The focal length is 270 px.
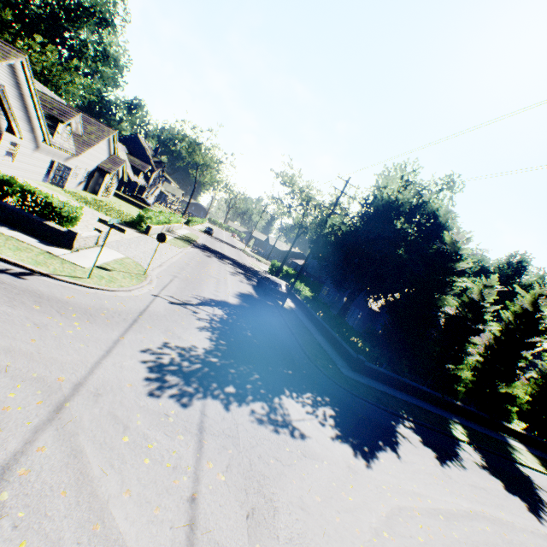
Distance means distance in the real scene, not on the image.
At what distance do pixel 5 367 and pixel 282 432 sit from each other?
630 cm

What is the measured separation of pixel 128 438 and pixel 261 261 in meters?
60.4

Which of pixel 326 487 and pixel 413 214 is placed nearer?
pixel 326 487

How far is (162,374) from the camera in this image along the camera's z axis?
7230 millimetres

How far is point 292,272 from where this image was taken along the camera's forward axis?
4722 centimetres

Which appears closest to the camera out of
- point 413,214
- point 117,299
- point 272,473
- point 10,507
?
point 10,507

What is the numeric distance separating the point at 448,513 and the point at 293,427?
4.84 metres

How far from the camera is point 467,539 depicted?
6.95 meters

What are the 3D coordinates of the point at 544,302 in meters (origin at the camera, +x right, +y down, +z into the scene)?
(19.09, 2.02, 19.30)

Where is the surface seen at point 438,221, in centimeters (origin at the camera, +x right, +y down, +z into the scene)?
(1189, -372, 1966)

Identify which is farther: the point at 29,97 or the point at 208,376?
the point at 29,97

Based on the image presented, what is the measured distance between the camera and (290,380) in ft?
35.0

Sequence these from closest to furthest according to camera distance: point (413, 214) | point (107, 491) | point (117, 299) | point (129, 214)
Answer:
1. point (107, 491)
2. point (117, 299)
3. point (413, 214)
4. point (129, 214)

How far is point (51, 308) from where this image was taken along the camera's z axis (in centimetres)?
761

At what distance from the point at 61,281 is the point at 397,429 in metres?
13.9

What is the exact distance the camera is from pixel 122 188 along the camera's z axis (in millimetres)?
43250

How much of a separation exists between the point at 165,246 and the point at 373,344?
18.3m

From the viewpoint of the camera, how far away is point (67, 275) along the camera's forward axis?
9.68m

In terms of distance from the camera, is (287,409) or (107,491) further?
(287,409)

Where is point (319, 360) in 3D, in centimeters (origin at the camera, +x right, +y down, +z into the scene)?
(244, 463, 1459)

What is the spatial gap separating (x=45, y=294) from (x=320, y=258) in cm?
2033

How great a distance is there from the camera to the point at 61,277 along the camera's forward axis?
935 cm

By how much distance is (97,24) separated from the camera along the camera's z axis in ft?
177
